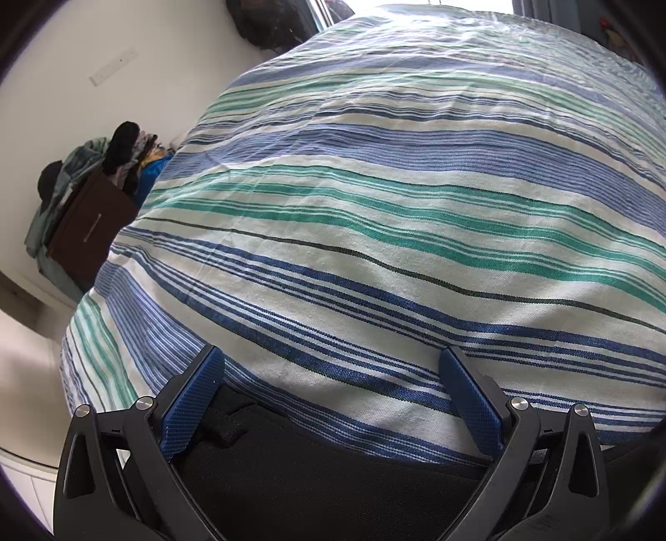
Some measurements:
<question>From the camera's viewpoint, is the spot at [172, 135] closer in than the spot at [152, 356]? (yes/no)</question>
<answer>no</answer>
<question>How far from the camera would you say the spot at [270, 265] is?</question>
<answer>14.5 cm</answer>
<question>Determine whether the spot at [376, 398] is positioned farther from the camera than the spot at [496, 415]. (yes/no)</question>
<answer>yes</answer>
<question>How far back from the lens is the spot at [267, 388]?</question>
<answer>11.3 cm</answer>
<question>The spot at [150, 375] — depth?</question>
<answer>13.2 cm</answer>
